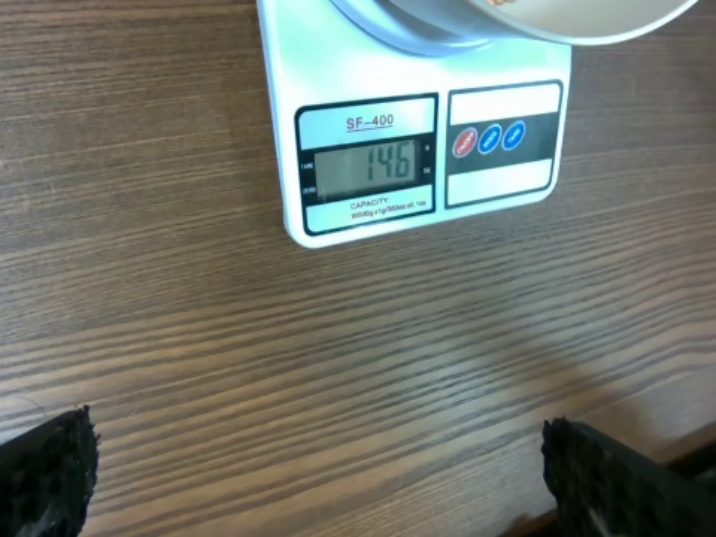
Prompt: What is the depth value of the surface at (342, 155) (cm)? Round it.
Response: The z-distance from the camera to the surface at (342, 155) is 21 cm.

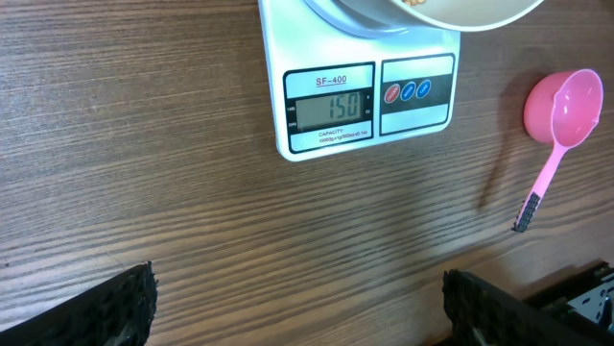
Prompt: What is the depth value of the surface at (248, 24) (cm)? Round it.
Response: The z-distance from the camera to the surface at (248, 24) is 20 cm.

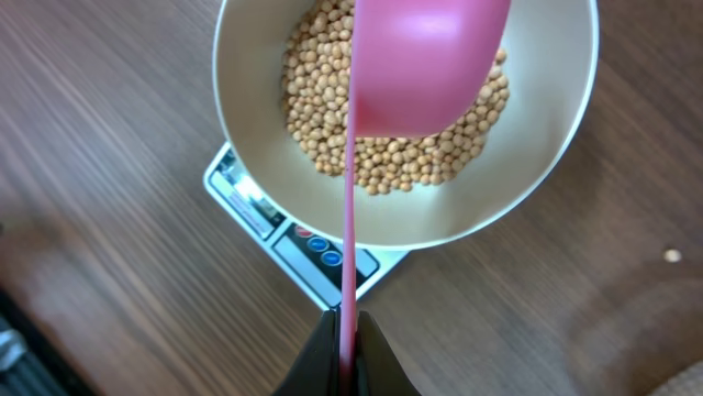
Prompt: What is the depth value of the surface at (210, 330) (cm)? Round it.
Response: The z-distance from the camera to the surface at (210, 330) is 31 cm.

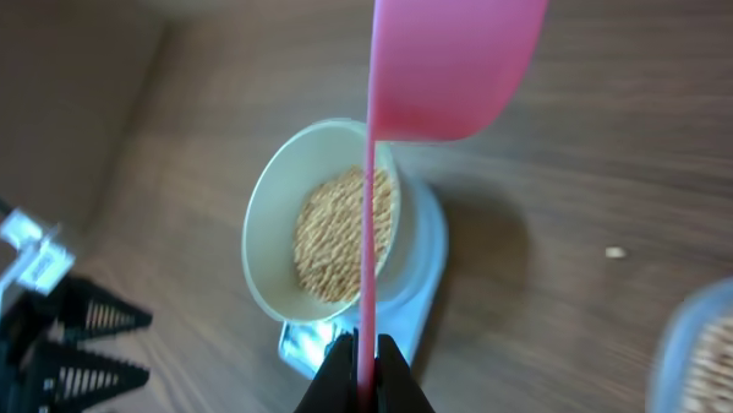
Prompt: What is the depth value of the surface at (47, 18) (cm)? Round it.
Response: The z-distance from the camera to the surface at (47, 18) is 77 cm.

